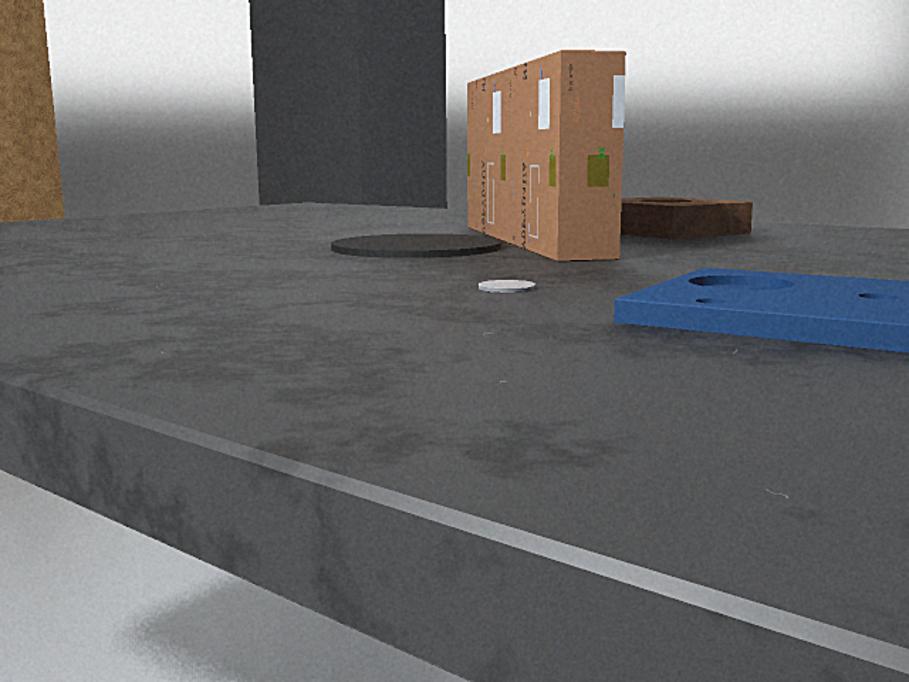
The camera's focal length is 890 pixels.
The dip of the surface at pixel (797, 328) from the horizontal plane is 90°.
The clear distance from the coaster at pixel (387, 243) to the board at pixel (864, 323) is 15.5cm.
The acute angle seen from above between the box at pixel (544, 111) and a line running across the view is 79°.
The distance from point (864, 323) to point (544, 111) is 25.4cm.
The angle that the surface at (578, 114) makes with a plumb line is 0°.
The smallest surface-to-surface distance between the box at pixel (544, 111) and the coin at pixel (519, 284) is 8.2cm.
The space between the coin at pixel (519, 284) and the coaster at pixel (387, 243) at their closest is 10.7cm.
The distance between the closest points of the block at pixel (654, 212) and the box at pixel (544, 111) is 4.6cm.
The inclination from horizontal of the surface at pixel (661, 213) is 90°.
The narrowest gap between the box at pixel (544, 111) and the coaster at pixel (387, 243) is 0.8cm.
